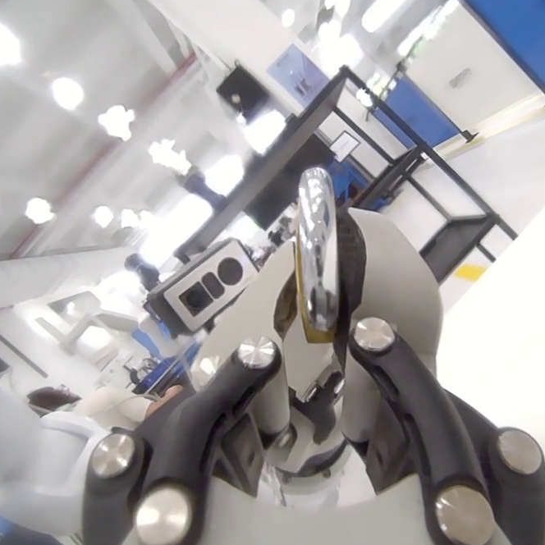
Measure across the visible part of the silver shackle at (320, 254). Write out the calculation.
True size ≈ 1.1 cm
Edge pixels: (294, 255), (336, 254)
Size in the image = √((336 − 294)² + (255 − 254)²) = 42 px
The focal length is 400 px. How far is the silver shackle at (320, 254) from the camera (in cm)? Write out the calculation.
Distance from the camera = focal length × true size / size in the image = 400 × 1.1 / 42 = 10.5 cm
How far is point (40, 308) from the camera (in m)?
5.003
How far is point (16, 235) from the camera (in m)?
4.757
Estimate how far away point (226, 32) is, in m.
3.204
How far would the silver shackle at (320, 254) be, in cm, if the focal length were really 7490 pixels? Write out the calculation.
Distance from the camera = focal length × true size / size in the image = 7490 × 1.1 / 42 = 196.2 cm
